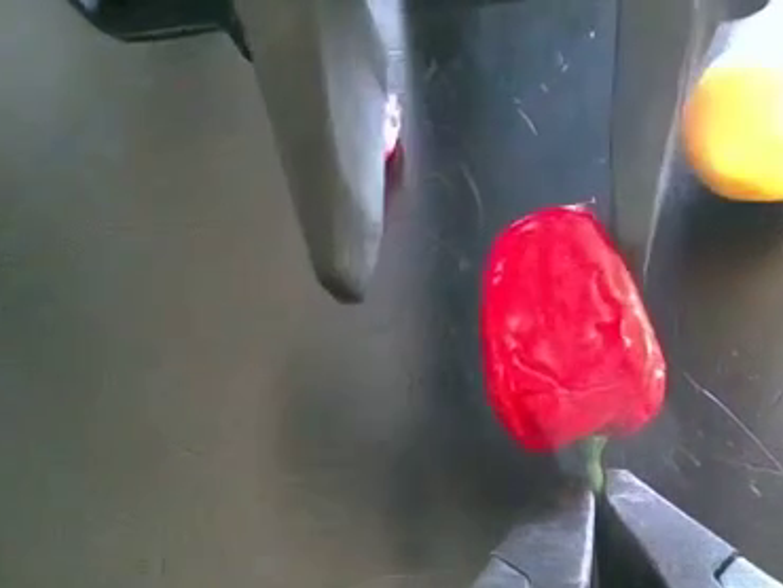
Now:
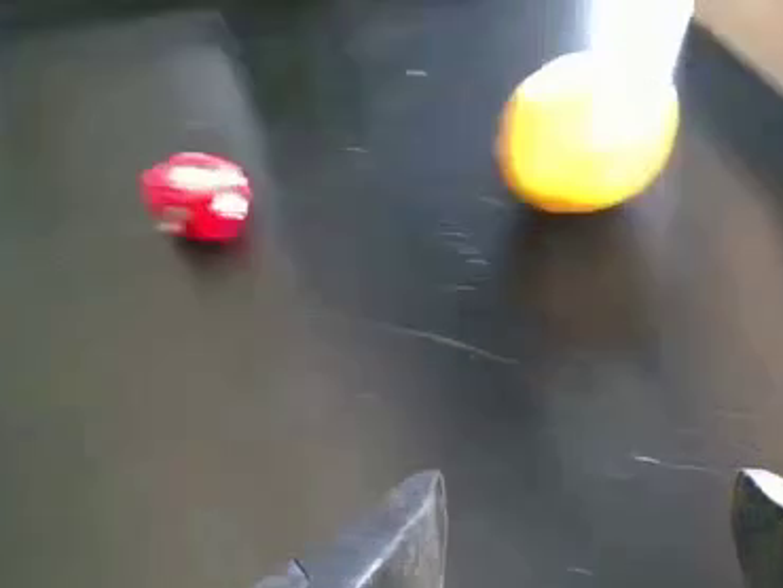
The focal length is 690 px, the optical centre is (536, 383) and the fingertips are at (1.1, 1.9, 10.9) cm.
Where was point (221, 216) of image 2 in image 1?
[377, 142]
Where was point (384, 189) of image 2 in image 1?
[544, 148]
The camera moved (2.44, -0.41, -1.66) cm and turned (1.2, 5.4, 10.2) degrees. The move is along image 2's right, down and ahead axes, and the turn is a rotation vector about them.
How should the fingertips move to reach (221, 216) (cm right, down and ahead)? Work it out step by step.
Same point in image 1: (377, 142)
Lens distortion: small
Without the rotation = (377, 142) rotated by (-1.2, -5.4, -10.2) degrees = (268, 190)
Disparity in x = 268 − 221 = 47 px
Pixels from centre = 268 − 536 = -268 px
Depth = (focal length × move right − pixels from centre × move ahead) ÷ disparity = (690 × 2.44 − (-268) × (-1.66)) ÷ 47 = (1683.6 − 444.88) ÷ 47 = 1238.72 ÷ 47 = 26.4 cm
Right of the camera = (x − centre x) × depth ÷ focal length = (221 − 536) × 26.4 ÷ 690 = -12.1 cm
Down from the camera = (y − centre y) × depth ÷ focal length = (216 − 383) × 26.4 ÷ 690 = -6.4 cm
Offset = (right, down, depth) − fingertips = (-12.1, -6.4, 26.4) − (1.1, 1.9, 10.9) = (-13.2, -8.3, 15.5) cm
Between the fingers? no
